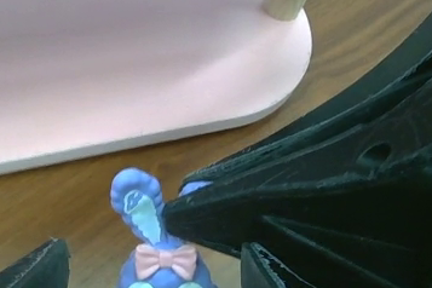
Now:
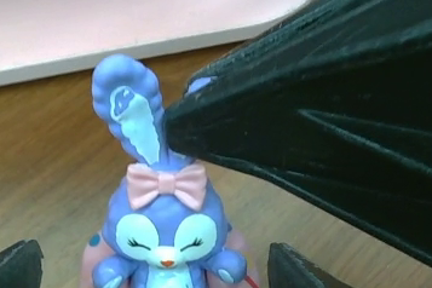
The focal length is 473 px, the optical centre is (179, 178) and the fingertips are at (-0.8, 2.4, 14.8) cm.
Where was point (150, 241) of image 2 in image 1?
out of view
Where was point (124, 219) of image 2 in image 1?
[132, 286]
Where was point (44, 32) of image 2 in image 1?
[62, 124]
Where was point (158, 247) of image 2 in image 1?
out of view
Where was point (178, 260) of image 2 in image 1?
out of view
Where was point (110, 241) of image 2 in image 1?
out of view
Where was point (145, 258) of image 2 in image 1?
out of view
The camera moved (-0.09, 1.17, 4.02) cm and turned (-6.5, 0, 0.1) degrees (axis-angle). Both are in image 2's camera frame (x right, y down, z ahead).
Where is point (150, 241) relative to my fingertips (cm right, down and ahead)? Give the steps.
Same point in image 1: out of view, so can't triangulate
Estimated depth ≈ 13.1 cm
Right of the camera = (x - centre x) * depth / focal length = (150 - 179) * 13.1 / 473 = -0.8 cm
Down from the camera = (y - centre y) * depth / focal length = (241 - 178) * 13.1 / 473 = 1.7 cm
Offset = (right, down, depth) - fingertips = (-0.8, 1.7, 13.1) - (-0.8, 2.4, 14.8) = (0.0, -0.7, -1.7) cm
Would the fingertips close on that exact spot? maybe
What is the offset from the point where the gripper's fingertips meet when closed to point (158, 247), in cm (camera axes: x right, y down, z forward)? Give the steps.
Same point in image 1: out of view, so can't triangulate
Estimated depth ≈ 13.1 cm
Right of the camera = (x - centre x) * depth / focal length = (158 - 179) * 13.1 / 473 = -0.6 cm
Down from the camera = (y - centre y) * depth / focal length = (247 - 178) * 13.1 / 473 = 1.9 cm
Offset = (right, down, depth) - fingertips = (-0.6, 1.9, 13.1) - (-0.8, 2.4, 14.8) = (0.2, -0.5, -1.7) cm
Would the fingertips close on that exact spot? maybe
